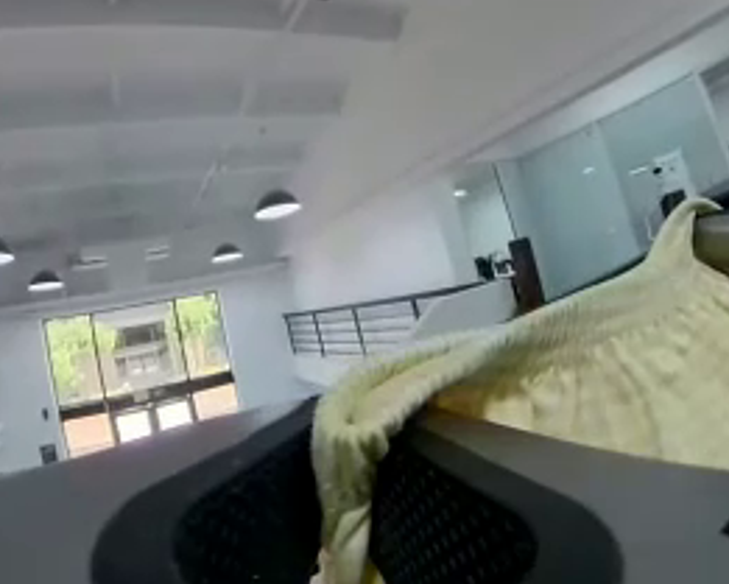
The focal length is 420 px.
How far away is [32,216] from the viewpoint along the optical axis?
5.185 m

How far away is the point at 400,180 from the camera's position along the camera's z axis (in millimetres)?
4727

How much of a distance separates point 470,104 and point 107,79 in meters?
3.728

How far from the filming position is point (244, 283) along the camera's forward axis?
760.1 cm

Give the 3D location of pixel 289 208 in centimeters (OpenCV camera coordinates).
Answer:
(-88.0, -95.9, 479.3)

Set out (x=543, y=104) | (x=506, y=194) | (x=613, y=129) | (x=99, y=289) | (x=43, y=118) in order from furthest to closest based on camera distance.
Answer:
(x=99, y=289)
(x=506, y=194)
(x=613, y=129)
(x=43, y=118)
(x=543, y=104)

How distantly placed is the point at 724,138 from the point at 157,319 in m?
8.590

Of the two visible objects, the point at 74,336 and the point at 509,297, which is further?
the point at 74,336

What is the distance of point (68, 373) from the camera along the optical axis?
21.626 ft

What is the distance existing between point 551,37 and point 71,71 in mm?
4442

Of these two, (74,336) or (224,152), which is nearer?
(224,152)

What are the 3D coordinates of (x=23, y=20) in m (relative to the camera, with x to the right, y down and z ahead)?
(-2.665, -1.951, 2.223)

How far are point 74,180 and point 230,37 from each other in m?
2.955

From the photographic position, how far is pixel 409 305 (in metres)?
5.543

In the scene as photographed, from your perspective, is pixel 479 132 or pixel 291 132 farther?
pixel 291 132

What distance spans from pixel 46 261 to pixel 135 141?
3266mm

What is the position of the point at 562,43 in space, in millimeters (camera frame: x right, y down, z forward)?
(1555, -1811, 2678)

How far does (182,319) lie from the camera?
24.291 feet

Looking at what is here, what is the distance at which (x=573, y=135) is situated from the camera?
471.9 cm

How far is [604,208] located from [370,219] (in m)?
3.028

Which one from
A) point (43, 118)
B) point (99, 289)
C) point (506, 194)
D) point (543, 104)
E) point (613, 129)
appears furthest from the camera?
point (99, 289)

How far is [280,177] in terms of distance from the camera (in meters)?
6.582

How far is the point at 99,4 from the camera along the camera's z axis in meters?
2.488
